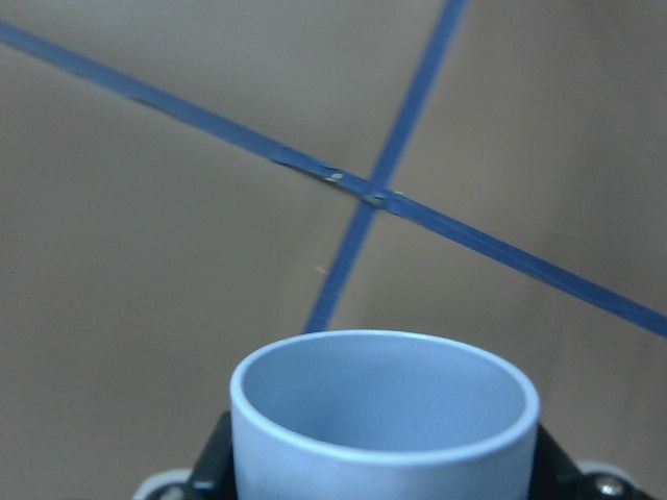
Looking at this photo, what's the depth of the spot at <97, 447>? Answer in millimetres. Tell me briefly.
Looks like 220 millimetres.
The spot at <590, 476> is less than 60 millimetres from camera, true?
Nope.
Judging from the image, how far is the spot at <97, 447> from the spot at <470, 231>? Answer in millimetres. Tell me briefly.
roughly 202 millimetres
Please give distance of the spot at <590, 476> from the spot at <231, 352>. Answer in millimetres. Tell me briefly.
Around 159 millimetres.
What's the distance from my viewpoint to the spot at <215, 130>? Answer in millimetres. Tell me briefly.
About 232 millimetres.
Is the spot at <146, 189> less than 100 millimetres away from where the picture was taken?
Nope.
The spot at <470, 231> is how far from the camera? Answer in millimetres. Tell me briefly.
I'd estimate 238 millimetres.
Please verify whether the lens is less than 100 millimetres from the spot at <231, 352>.
Nope.
